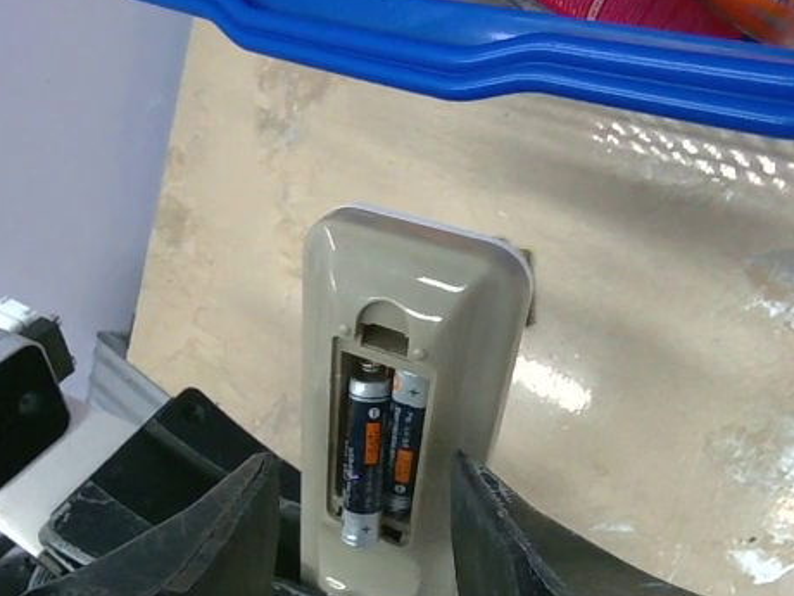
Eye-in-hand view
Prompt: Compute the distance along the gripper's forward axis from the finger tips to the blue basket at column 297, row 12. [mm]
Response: 140

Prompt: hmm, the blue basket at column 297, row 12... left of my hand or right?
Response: left

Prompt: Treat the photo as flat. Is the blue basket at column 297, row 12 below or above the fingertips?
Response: above

